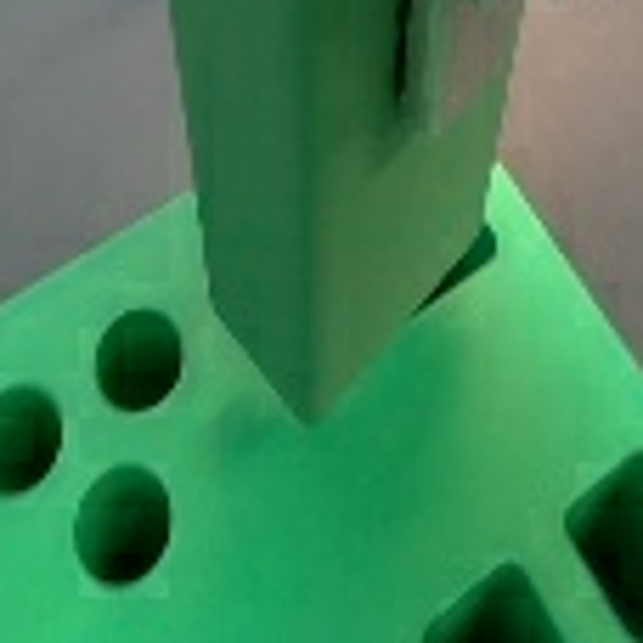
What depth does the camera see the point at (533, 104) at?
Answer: ~31.5 cm.
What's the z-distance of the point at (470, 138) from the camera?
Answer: ~17.4 cm.
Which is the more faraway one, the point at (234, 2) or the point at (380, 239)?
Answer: The point at (380, 239).
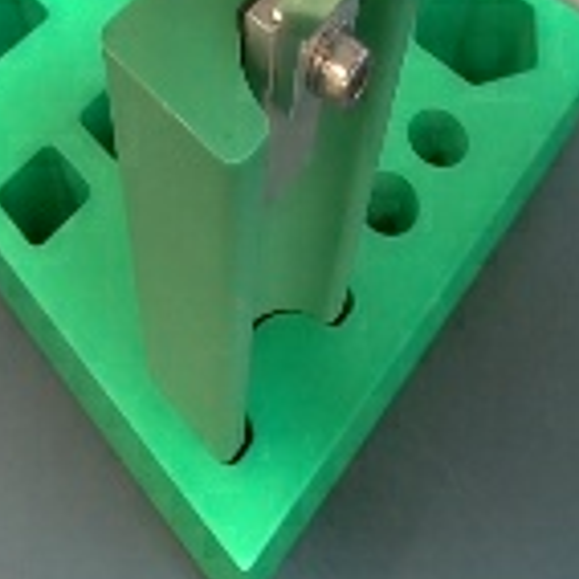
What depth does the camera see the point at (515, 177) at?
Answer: ~24.3 cm.
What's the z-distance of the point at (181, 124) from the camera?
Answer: ~10.6 cm.
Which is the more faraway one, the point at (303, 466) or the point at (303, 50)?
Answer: The point at (303, 466).
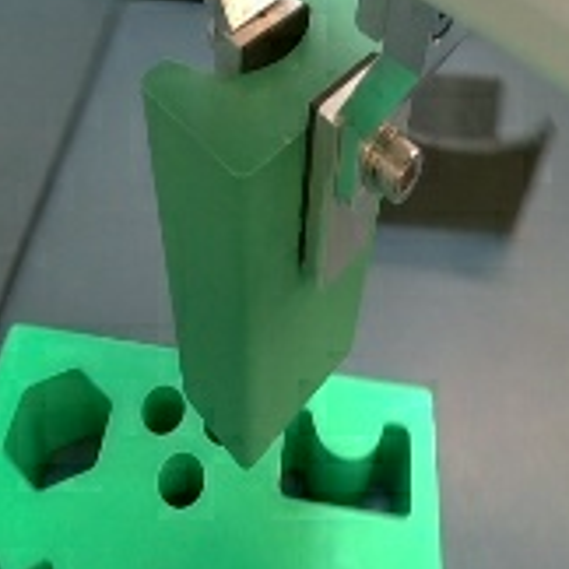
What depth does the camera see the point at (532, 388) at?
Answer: ~35.2 cm.
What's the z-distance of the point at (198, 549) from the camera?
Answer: ~23.8 cm.
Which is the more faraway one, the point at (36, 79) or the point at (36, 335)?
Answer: The point at (36, 79).
